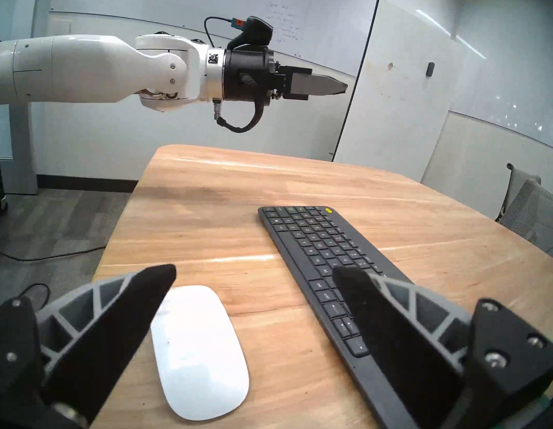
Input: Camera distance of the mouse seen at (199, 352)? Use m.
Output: 0.163 metres
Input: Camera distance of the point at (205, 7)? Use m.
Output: 1.449 metres
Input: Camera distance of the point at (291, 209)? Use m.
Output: 0.404 metres
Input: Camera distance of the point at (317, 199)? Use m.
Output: 0.527 metres
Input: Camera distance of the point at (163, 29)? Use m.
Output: 1.421 metres
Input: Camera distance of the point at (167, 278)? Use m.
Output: 0.099 metres
